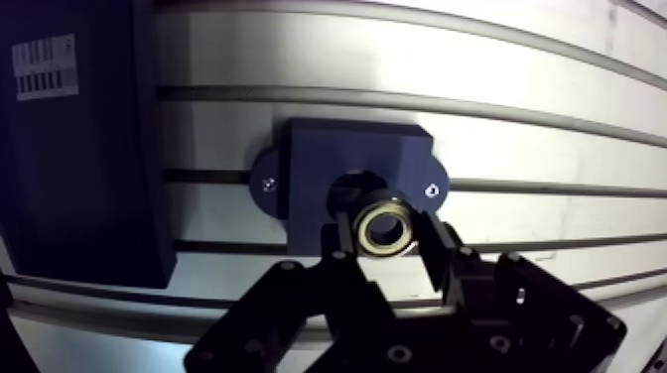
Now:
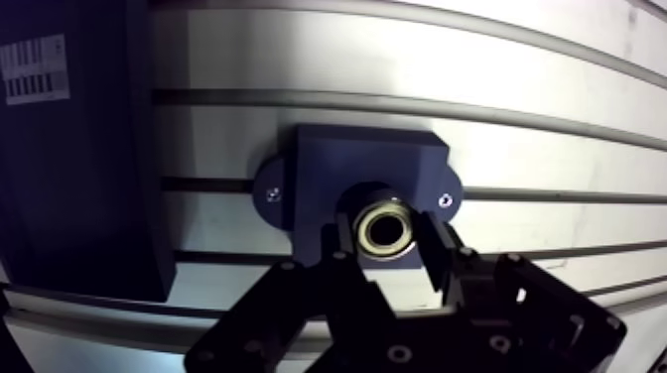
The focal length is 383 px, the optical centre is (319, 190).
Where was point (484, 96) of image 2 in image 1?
[468, 91]
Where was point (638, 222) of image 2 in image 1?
[627, 215]
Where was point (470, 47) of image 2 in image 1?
[454, 45]
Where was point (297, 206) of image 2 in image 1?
[290, 195]
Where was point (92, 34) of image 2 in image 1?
[100, 34]
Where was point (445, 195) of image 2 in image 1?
[432, 186]
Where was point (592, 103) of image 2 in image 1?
[575, 98]
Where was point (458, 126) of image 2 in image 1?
[443, 120]
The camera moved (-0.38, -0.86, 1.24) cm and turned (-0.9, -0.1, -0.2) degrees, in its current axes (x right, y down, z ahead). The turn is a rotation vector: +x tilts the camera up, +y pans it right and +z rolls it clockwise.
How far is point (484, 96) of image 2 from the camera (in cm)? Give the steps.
In image 1: (468, 91)
Lens distortion: too large to triangulate
Estimated depth ~ 19.2 cm
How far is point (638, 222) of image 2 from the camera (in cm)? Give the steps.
In image 1: (627, 215)
Lens distortion: too large to triangulate
Estimated depth ~ 24.9 cm
